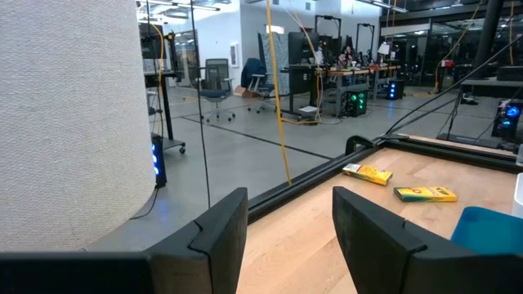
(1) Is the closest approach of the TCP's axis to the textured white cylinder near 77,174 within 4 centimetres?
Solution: No.
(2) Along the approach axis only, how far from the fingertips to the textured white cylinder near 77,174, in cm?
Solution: Approx. 2.2 centimetres.
